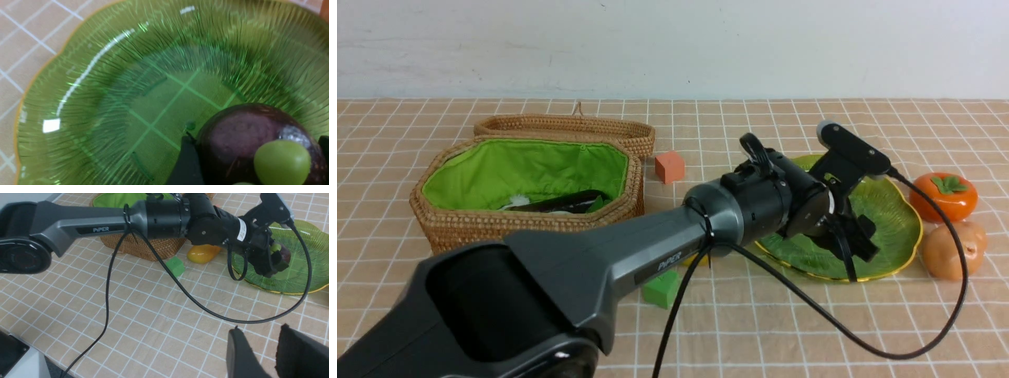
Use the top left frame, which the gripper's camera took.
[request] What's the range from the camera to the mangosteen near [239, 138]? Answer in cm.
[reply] 9.7
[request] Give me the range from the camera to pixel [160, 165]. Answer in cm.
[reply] 18.9
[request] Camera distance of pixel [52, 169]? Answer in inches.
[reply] 6.7
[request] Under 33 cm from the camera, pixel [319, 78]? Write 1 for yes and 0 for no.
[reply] 1
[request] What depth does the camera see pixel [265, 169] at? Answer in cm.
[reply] 8.8
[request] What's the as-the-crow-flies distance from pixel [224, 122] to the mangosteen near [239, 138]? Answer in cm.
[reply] 1.2
